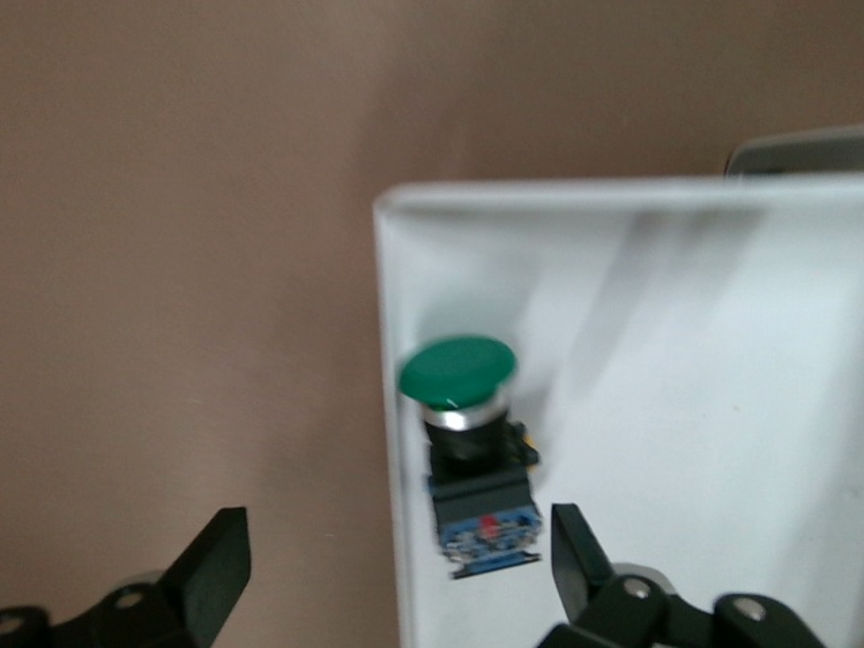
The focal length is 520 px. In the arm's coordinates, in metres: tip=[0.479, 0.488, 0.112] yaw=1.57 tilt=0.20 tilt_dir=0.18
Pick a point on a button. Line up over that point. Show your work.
Button: at (466, 446)
Spot straight below the gripper: (403, 391)
Offset right in the image ≈ 0.024 m
Offset up in the image ≈ 0.005 m, ignoring height (the point only appears below the landing spot because of the viewpoint)
Image right, in the arm's axes = (cos(yaw), sin(yaw)) = (cos(1.57), sin(1.57)) = (0.001, 1.000)
Image up, in the arm's axes = (-sin(yaw), cos(yaw)) = (-1.000, 0.001)
Move = offset right * image right + offset up * image up = 0.024 * (0.001, 1.000) + 0.005 * (-1.000, 0.001) = (-0.005, 0.024) m
Target = tip + move = (0.479, 0.488) + (-0.005, 0.024) = (0.474, 0.512) m
Length of the move = sqrt((-0.005)^2 + 0.024^2) = 0.025 m
Lined up before moving (within 0.02 m)? 0.025 >= 0.02, so no
